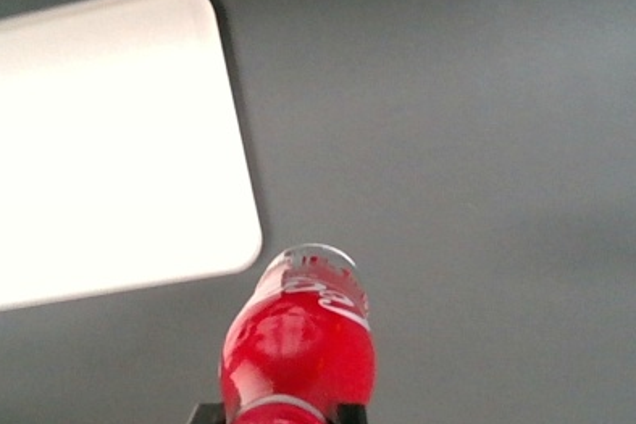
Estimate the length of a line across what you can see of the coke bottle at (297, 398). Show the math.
Real size ≈ 4.0 cm
Edges: (221, 394), (368, 402)
Apparent size = √((368 - 221)² + (402 - 394)²) = 147 px
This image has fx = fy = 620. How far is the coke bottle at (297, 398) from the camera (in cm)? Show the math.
Distance from the camera = focal length × real size / apparent size = 620 × 4.0 / 147 = 16.9 cm
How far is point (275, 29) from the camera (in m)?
0.547
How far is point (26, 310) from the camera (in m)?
0.620
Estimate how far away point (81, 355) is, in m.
0.624
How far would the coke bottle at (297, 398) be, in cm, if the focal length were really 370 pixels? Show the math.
Distance from the camera = focal length × real size / apparent size = 370 × 4.0 / 147 = 10.1 cm
